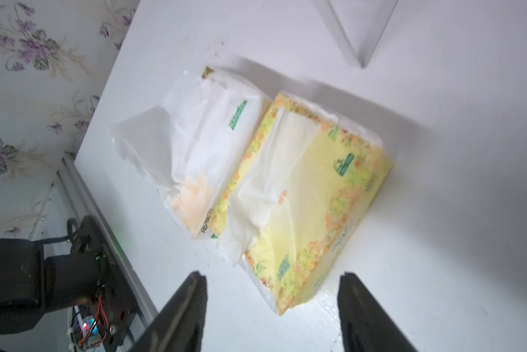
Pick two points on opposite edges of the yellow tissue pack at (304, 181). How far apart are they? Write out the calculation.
True size ≈ 12.1 cm
Edges: (253, 271), (341, 118)
Size in the image = √((341 - 253)² + (271 - 118)²) = 177 px
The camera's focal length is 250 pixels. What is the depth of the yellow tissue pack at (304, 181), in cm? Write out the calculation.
Distance from the camera = focal length · true size / size in the image = 250 · 12.1 / 177 = 17.1 cm
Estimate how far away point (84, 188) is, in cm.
46.3
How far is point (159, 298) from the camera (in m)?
0.296
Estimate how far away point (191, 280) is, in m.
0.088
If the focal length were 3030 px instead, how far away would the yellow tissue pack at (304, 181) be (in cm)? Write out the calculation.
Distance from the camera = focal length · true size / size in the image = 3030 · 12.1 / 177 = 207.1 cm
